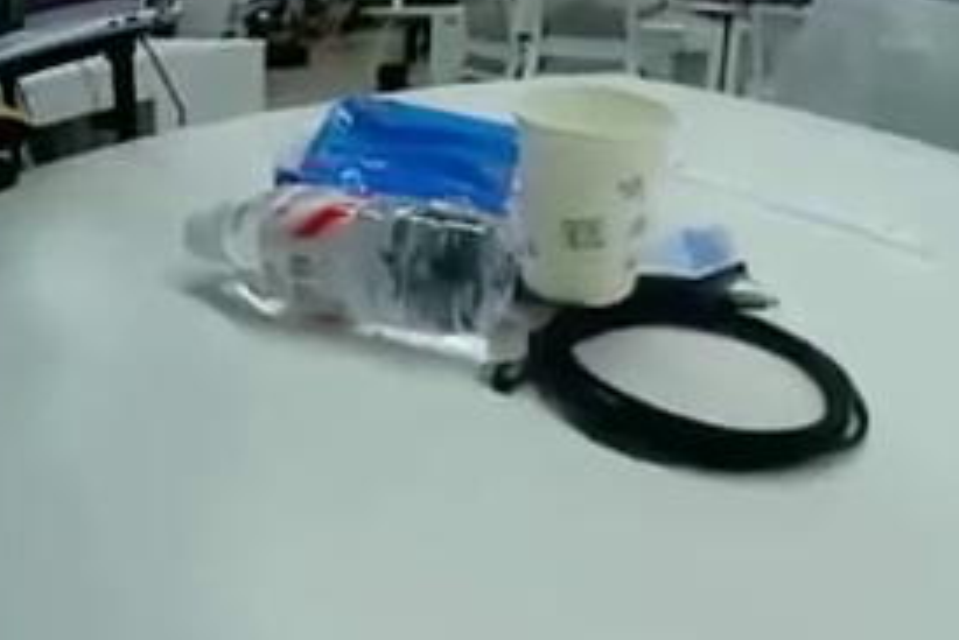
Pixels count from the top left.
**Question:** When you look at this picture and think about how far things are from the camera, which would you say is nearer, the blue packet at (376, 145) or the paper cup at (593, 145)?
**Answer:** The paper cup.

**Question:** Could you estimate how far the bottle at (369, 260) is from the camera, in millimeters?
**Answer:** I'd say 306 mm.

**Question:** Measure the width of the paper cup at (593, 145) from the image. (in millimeters)
**Answer:** Looks like 54 mm.

